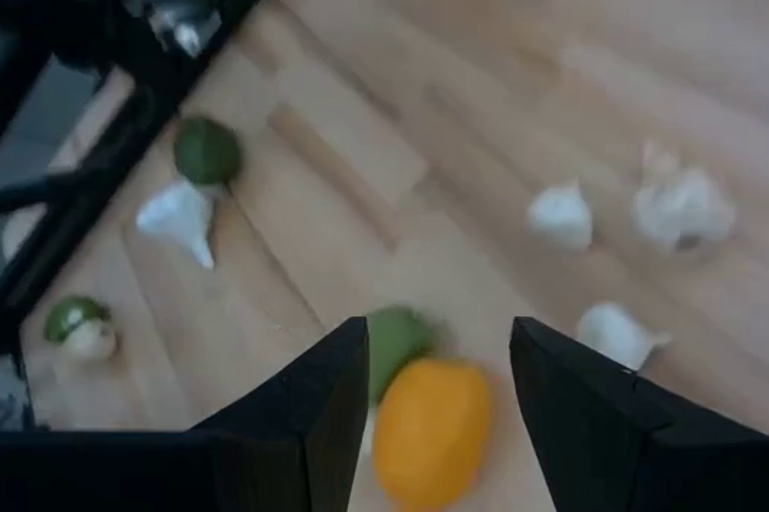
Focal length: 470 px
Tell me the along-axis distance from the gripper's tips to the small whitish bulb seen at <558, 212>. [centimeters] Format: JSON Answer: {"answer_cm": 13.8}
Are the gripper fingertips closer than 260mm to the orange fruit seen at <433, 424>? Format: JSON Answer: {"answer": true}
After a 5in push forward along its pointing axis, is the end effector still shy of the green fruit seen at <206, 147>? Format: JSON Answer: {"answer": true}
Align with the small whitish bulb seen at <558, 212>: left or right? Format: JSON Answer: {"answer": "right"}
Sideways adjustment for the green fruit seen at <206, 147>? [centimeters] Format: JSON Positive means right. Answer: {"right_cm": -17.6}
